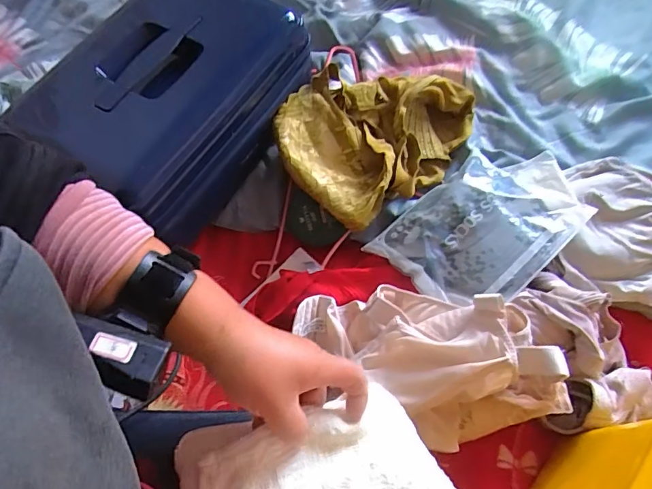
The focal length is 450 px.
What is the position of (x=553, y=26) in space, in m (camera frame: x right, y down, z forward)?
(0.350, -0.336, 0.694)

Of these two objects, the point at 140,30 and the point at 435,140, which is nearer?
the point at 140,30

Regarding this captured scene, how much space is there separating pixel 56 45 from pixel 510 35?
0.666 meters

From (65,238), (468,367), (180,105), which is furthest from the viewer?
(180,105)

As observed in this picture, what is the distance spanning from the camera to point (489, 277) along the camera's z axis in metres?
0.489

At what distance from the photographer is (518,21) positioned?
0.684 metres

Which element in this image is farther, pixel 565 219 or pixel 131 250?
pixel 565 219

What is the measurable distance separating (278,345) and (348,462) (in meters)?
0.104

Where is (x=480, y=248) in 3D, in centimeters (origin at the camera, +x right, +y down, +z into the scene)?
(17.2, 0.5, 50.2)

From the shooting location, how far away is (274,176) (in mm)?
584

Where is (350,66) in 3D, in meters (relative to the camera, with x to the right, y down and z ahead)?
(0.037, -0.263, 0.667)

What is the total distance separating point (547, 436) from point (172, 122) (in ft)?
1.705

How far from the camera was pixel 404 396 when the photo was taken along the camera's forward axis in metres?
0.412

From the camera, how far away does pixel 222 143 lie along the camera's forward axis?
1.647 ft

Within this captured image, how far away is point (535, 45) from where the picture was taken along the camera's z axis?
66.4cm

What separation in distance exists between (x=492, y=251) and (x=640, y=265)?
0.558 feet

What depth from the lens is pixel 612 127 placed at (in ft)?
2.048

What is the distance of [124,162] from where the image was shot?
1.467 feet

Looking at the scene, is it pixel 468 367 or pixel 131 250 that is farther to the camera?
pixel 468 367

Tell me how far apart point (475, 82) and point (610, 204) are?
24.9cm

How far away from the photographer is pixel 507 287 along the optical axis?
48.2 centimetres

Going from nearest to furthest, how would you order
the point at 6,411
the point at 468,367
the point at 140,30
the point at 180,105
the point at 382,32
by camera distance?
1. the point at 6,411
2. the point at 468,367
3. the point at 180,105
4. the point at 140,30
5. the point at 382,32
